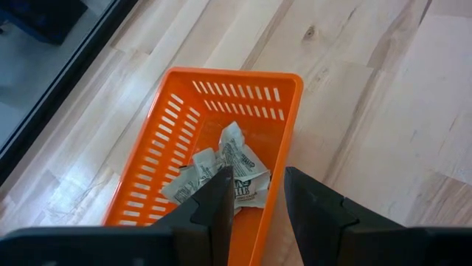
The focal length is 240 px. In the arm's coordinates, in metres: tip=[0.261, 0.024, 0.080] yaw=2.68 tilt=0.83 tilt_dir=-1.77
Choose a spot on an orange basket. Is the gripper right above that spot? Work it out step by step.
Orange basket: at (158, 140)
Going straight down, the gripper lands at: (270, 190)
Error right in the picture ≈ -0.090 m
Error up in the picture ≈ 0.048 m
Picture right, in the arm's axes = (cos(yaw), sin(yaw)) = (cos(2.68), sin(2.68)) = (-0.895, 0.445)
Picture up, in the arm's axes = (-sin(yaw), cos(yaw)) = (-0.445, -0.895)
Move = error right × picture right + error up × picture up = -0.090 × (-0.895, 0.445) + 0.048 × (-0.445, -0.895) = (0.059, -0.083) m
Target = tip + move = (0.261, 0.024) + (0.059, -0.083) = (0.320, -0.059) m
Length of the move = √(0.059² + (-0.083)²) = 0.102 m
Lined up (within 0.02 m)? 0.102 ≥ 0.02, so no
